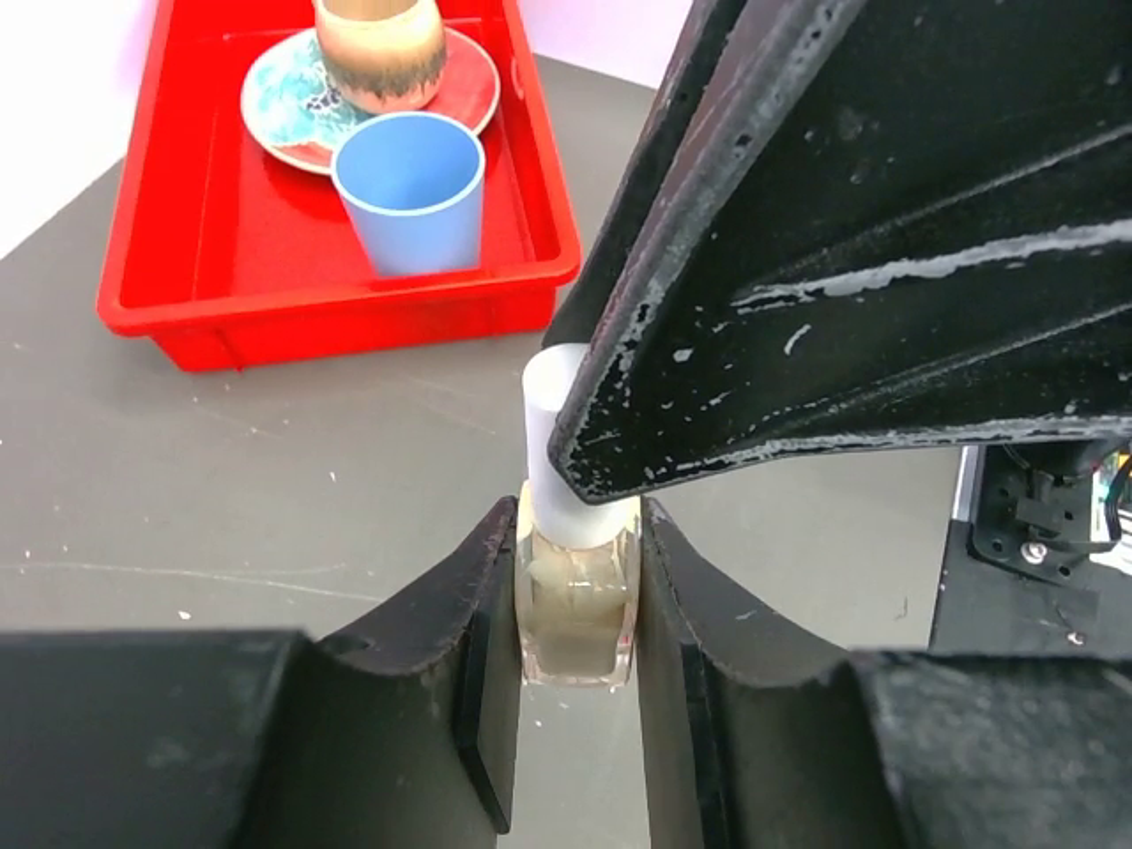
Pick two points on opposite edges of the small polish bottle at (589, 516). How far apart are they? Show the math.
Actual size: about 2.0 cm
Edges: (519, 516), (639, 516)
Size in pixels = 639 - 519 = 120 px
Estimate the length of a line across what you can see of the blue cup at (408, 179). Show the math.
Actual size: about 9.9 cm
Edges: (408, 112), (408, 275)
Size in pixels = 275 - 112 = 163 px
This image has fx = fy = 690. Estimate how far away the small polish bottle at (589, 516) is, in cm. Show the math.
Depth = focal length * actual size / size in pixels = 690 * 2.0 / 120 = 11.5 cm
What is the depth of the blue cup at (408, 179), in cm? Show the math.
Depth = focal length * actual size / size in pixels = 690 * 9.9 / 163 = 41.9 cm
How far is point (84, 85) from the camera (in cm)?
57.1
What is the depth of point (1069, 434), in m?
0.071
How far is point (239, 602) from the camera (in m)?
0.399
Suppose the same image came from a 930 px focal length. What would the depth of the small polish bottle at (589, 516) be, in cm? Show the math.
Depth = focal length * actual size / size in pixels = 930 * 2.0 / 120 = 15.5 cm
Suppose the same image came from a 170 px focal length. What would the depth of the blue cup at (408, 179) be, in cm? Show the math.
Depth = focal length * actual size / size in pixels = 170 * 9.9 / 163 = 10.3 cm
